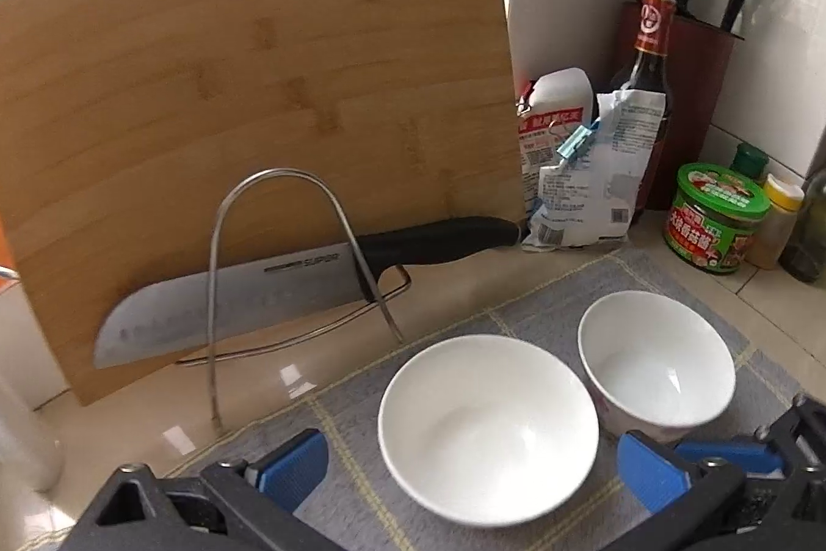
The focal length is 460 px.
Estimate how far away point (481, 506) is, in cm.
23.3
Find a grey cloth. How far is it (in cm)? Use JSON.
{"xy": [358, 507], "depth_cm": 23.5}
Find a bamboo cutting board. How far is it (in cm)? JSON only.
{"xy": [161, 68], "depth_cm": 16.6}
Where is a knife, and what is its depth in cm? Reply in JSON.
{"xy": [161, 319], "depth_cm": 20.8}
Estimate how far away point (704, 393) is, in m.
0.269
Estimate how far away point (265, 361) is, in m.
0.298
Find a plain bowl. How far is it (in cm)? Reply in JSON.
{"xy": [486, 429], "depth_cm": 27.1}
